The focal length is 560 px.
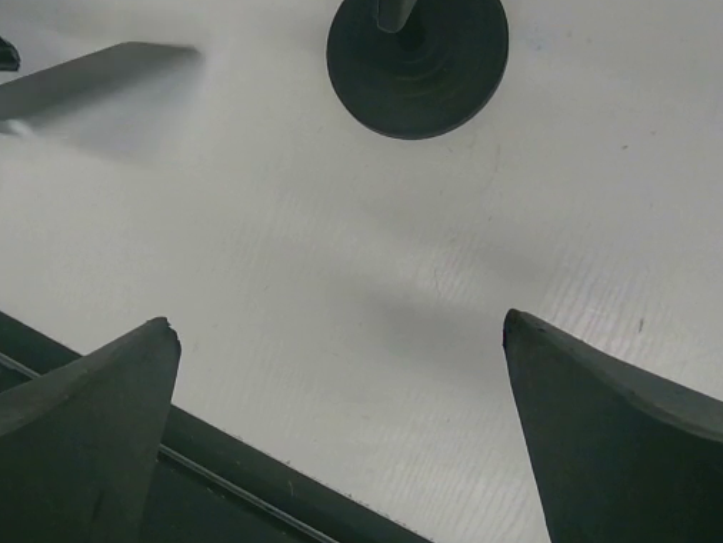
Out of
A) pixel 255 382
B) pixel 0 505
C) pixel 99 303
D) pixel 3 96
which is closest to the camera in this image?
pixel 0 505

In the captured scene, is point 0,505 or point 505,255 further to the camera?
point 505,255

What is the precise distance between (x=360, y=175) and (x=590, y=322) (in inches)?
6.42

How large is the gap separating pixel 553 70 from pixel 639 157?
0.071 m

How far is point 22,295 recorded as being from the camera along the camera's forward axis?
16.19 inches

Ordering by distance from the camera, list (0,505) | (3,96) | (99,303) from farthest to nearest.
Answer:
(99,303)
(3,96)
(0,505)

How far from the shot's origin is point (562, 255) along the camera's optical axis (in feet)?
1.073

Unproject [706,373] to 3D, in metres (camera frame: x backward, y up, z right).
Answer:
(-0.308, -0.056, 0.188)

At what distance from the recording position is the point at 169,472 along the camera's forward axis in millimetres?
378

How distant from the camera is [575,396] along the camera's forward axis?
10.6cm

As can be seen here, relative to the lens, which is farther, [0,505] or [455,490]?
[455,490]

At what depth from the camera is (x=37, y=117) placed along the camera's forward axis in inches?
11.57

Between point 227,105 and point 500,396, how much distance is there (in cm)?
26.0

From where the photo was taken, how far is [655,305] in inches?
12.40

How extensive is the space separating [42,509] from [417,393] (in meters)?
0.276

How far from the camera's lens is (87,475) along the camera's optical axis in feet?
0.320

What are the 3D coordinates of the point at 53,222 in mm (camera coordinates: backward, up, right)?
(-407, 37, -230)

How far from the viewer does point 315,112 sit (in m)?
0.363

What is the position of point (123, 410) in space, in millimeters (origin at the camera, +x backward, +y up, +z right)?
(-113, -29, -49)

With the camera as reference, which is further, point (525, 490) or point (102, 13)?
point (102, 13)

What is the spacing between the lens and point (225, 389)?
1.221ft

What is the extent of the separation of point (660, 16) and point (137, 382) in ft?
1.121

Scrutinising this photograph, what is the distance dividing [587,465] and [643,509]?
1.8 centimetres
